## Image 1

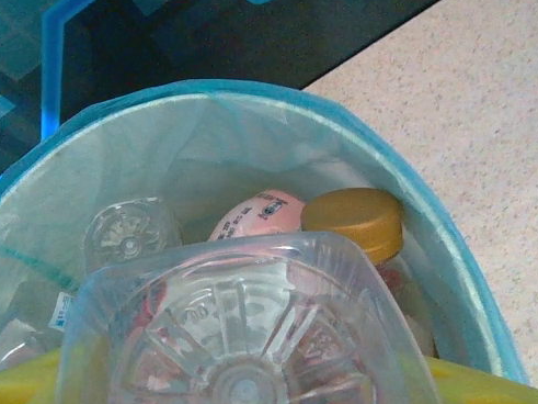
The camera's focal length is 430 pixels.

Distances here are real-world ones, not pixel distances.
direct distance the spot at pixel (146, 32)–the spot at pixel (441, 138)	32 centimetres
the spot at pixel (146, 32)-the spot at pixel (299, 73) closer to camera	The spot at pixel (146, 32)
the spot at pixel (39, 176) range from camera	23 centimetres
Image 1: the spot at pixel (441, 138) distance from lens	47 centimetres
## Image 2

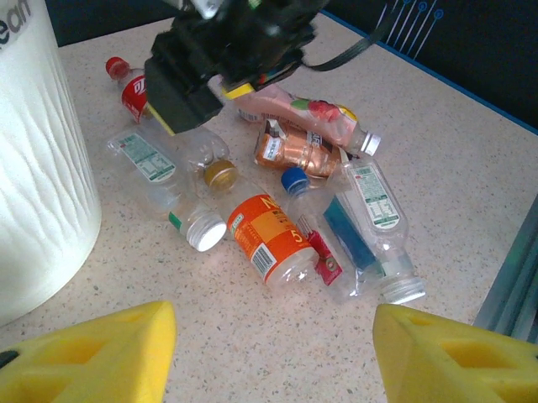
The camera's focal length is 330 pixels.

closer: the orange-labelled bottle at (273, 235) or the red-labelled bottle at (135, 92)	The orange-labelled bottle
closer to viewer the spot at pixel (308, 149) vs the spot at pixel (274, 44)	The spot at pixel (274, 44)
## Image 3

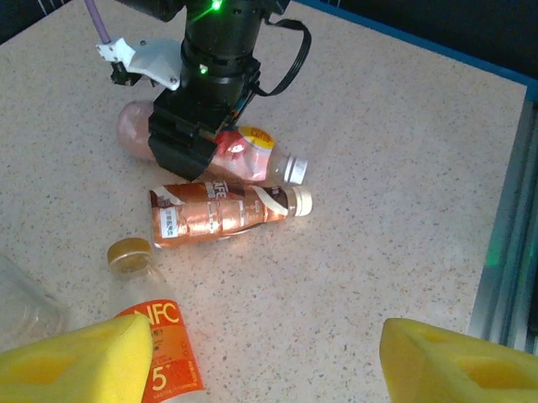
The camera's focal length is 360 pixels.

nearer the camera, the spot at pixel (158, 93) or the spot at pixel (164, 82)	The spot at pixel (164, 82)
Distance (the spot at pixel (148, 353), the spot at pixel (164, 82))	27 centimetres
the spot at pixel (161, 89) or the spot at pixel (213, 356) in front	The spot at pixel (213, 356)
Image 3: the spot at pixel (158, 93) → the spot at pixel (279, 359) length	37 centimetres
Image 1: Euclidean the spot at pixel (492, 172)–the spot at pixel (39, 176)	41 centimetres
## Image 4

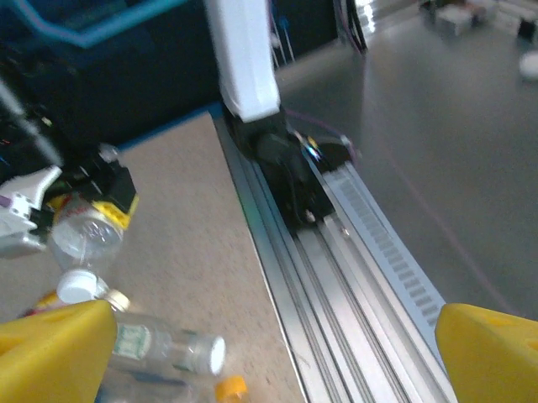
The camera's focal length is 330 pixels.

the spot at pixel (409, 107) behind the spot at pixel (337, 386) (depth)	21 centimetres
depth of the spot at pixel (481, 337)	7 centimetres
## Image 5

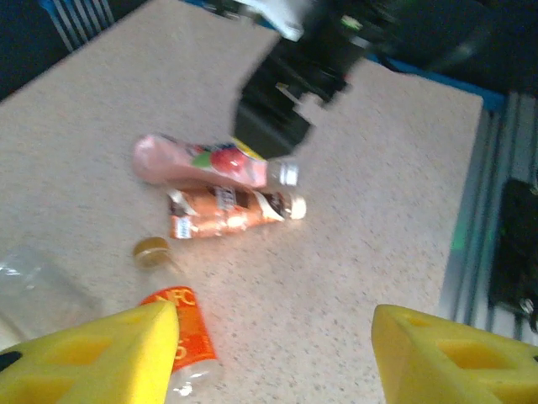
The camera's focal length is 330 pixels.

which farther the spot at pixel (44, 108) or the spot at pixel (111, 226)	The spot at pixel (44, 108)
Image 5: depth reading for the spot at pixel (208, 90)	55 centimetres
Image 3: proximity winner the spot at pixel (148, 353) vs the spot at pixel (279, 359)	The spot at pixel (148, 353)
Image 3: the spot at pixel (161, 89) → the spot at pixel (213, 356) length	35 centimetres
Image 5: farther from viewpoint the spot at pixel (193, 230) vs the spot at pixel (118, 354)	The spot at pixel (193, 230)
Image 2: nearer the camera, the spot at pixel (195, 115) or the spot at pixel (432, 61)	The spot at pixel (195, 115)
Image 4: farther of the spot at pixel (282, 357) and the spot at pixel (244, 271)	The spot at pixel (244, 271)
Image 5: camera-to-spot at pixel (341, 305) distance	37 centimetres
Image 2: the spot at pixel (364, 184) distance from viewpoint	36 centimetres
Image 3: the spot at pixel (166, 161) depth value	34 centimetres
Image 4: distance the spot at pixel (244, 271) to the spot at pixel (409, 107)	37 centimetres
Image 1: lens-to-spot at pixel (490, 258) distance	41 centimetres
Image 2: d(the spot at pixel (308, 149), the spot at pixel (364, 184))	8 centimetres
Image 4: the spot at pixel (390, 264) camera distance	38 centimetres
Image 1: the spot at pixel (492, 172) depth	44 centimetres
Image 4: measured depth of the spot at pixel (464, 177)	42 centimetres
